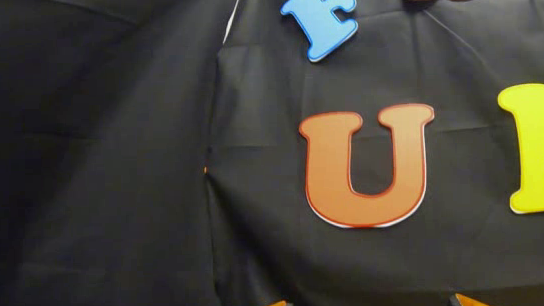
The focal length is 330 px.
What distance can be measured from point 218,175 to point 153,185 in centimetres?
17.8

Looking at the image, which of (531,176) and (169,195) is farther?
(169,195)

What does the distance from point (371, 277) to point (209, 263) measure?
42.9 cm

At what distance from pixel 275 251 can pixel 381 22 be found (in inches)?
27.71

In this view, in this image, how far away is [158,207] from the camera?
75.5cm

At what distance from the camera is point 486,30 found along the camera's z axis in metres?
0.549

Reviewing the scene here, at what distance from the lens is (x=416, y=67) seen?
0.657m

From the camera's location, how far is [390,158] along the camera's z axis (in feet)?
2.089

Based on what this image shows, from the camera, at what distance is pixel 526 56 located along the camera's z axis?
0.482 meters

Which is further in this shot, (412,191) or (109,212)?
(109,212)

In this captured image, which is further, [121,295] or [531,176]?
[121,295]

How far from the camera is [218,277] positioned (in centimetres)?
77.4

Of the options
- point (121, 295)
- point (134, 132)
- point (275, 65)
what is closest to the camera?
point (121, 295)

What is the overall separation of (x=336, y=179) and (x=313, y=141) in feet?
0.401

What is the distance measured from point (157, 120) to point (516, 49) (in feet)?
2.896

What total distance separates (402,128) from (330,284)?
422 mm

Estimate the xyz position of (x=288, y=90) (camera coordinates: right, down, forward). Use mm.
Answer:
(38, -188, 834)

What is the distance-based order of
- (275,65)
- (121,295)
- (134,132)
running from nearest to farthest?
(121,295), (134,132), (275,65)

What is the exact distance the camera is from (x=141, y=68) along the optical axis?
2.585 feet

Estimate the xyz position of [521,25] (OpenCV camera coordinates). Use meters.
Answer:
(0.524, -0.350, 0.495)

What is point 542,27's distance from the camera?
46.1cm

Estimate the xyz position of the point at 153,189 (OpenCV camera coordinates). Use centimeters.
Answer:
(-30.4, 9.5, 75.8)

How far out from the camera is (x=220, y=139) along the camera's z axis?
86.7 cm
